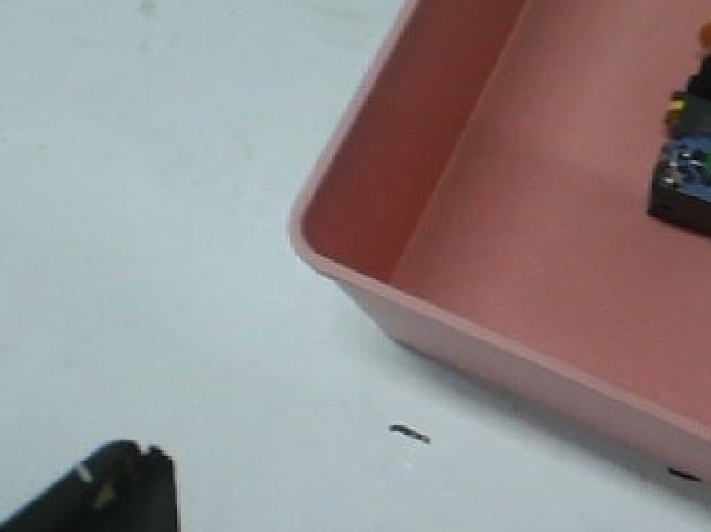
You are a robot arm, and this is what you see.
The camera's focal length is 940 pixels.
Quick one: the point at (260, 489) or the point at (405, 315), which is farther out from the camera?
The point at (260, 489)

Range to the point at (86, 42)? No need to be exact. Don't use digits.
Forty-two centimetres

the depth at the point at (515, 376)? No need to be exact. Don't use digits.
Twenty-nine centimetres

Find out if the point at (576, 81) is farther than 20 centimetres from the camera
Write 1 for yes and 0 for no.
1

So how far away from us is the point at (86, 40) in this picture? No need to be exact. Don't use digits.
Forty-two centimetres

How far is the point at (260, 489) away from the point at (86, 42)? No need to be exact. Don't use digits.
Twenty-one centimetres

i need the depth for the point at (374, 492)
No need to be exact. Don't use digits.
Thirty-four centimetres

